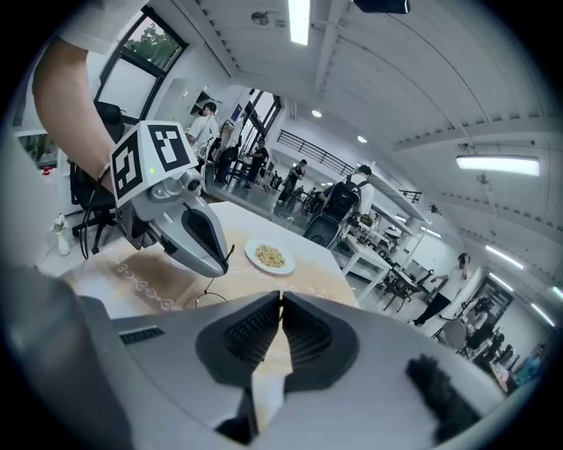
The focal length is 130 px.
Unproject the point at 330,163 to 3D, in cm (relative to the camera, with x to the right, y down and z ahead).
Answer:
(179.6, -245.5, 471.3)

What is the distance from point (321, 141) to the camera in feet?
14.921

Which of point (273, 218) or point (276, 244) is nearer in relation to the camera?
point (276, 244)

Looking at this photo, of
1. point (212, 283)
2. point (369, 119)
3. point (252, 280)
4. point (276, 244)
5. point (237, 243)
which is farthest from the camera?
point (369, 119)

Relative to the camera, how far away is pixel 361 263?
311.1 cm

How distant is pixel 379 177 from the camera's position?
1.841m

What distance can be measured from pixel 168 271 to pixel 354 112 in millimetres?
3244

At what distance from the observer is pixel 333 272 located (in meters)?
0.484

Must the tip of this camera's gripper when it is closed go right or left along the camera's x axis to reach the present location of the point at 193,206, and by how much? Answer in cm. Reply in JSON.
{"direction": "left", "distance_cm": 10.0}

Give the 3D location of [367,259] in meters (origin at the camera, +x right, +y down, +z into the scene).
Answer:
(0.955, 0.389, 1.352)

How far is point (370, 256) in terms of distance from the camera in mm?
1391

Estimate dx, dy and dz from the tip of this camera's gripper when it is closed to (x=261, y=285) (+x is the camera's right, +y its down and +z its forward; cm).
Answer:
(-4.2, 7.6, 16.4)

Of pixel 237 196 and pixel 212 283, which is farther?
pixel 237 196

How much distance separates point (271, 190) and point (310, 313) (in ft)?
16.096

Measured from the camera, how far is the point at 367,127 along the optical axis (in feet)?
6.889

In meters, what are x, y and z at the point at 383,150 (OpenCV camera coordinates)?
(2.249, -1.700, 2.323)

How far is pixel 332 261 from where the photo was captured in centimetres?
57.4

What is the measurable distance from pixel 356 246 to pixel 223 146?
11.041 ft

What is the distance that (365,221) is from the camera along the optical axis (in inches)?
90.77

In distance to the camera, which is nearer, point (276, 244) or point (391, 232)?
point (276, 244)

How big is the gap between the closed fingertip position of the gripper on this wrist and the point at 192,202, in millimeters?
133

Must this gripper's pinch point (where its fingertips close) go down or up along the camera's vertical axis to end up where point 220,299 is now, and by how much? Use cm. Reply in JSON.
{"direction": "down", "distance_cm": 7.1}

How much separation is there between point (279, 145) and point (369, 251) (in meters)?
5.042

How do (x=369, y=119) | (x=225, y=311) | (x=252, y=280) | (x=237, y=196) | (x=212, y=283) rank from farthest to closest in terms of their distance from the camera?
1. (x=237, y=196)
2. (x=369, y=119)
3. (x=252, y=280)
4. (x=212, y=283)
5. (x=225, y=311)

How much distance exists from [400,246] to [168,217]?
3.558m

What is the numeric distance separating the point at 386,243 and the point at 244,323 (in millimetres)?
3132

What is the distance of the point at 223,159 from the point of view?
2836 mm
